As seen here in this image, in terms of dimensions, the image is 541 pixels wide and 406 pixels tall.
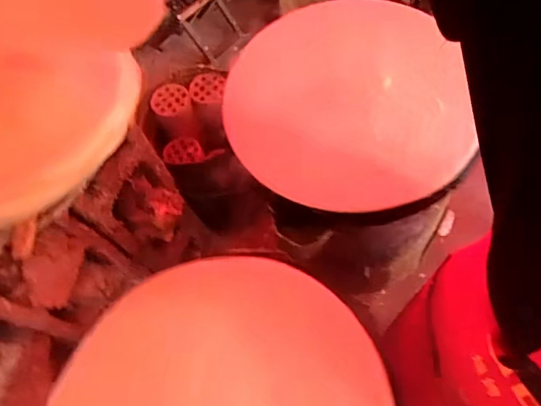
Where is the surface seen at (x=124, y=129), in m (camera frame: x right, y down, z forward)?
(-0.211, -0.110, 0.716)

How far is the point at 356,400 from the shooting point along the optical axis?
0.48 m

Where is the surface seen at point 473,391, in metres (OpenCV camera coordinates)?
(0.187, 0.173, 0.410)

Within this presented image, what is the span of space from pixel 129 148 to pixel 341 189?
47.0 cm

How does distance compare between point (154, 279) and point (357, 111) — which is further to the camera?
point (357, 111)

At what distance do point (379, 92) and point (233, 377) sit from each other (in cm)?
41.7

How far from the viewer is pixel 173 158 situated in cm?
120.3

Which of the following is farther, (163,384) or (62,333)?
(62,333)

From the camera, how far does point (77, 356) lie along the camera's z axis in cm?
56.0

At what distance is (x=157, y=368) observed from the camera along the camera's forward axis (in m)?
0.54

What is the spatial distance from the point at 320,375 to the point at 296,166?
26.2 cm

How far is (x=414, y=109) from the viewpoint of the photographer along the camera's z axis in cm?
62.3

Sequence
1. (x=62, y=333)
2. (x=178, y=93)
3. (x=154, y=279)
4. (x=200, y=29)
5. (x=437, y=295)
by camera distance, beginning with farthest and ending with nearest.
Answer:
(x=200, y=29)
(x=178, y=93)
(x=62, y=333)
(x=154, y=279)
(x=437, y=295)

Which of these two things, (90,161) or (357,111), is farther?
(90,161)

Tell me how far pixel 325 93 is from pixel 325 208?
0.18 meters

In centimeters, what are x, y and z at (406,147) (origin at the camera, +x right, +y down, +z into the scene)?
(18.5, -7.5, 61.1)

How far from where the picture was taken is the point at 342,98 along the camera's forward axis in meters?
0.65

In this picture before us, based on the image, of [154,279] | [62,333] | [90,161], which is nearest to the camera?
[154,279]

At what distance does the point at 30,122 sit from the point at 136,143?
0.20 m

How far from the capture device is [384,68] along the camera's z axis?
666mm

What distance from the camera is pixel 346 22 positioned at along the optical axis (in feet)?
2.32

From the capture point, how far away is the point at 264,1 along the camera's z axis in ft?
5.69

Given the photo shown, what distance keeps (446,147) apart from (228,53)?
129.6cm
